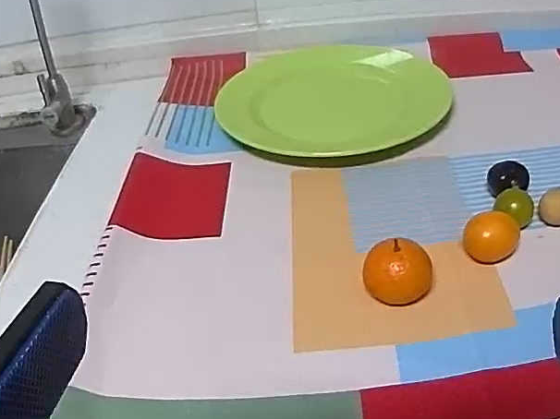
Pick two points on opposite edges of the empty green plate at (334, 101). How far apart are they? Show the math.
Actual size: about 21.7 cm
Edge pixels: (214, 102), (454, 102)
Apparent size = 454 - 214 = 240 px
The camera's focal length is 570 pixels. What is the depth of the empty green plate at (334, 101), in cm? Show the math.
Depth = focal length * actual size / apparent size = 570 * 21.7 / 240 = 51.5 cm
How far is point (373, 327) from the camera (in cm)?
30.2
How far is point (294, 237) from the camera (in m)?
0.376
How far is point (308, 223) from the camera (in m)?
0.388
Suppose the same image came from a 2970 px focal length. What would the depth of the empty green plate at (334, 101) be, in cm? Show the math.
Depth = focal length * actual size / apparent size = 2970 * 21.7 / 240 = 268.5 cm
